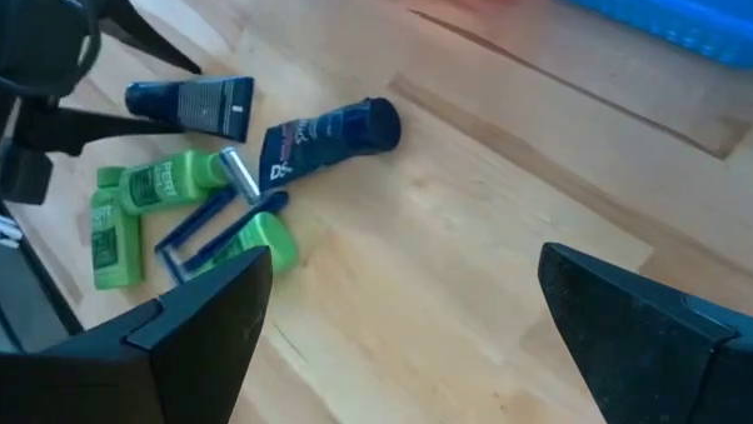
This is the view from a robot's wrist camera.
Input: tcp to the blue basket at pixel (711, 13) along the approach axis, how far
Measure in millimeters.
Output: 39 mm.
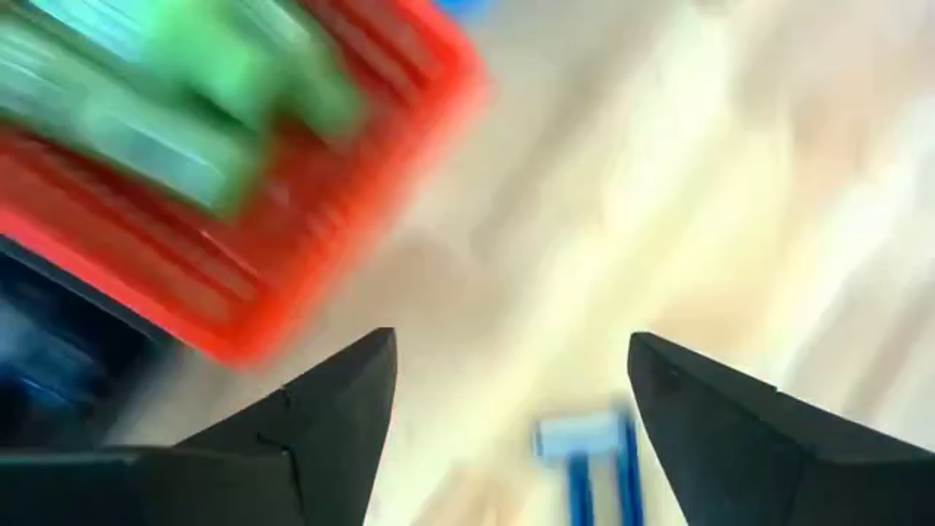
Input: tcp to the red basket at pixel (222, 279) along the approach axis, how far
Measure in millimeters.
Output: 54 mm.
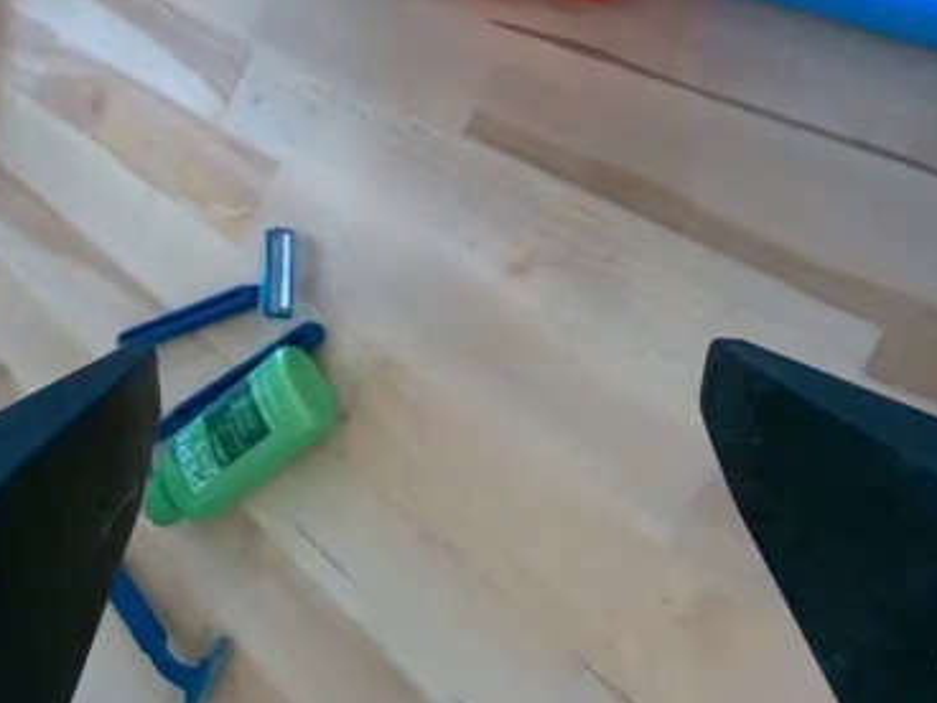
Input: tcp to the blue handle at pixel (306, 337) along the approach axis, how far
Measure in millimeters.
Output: 207 mm.
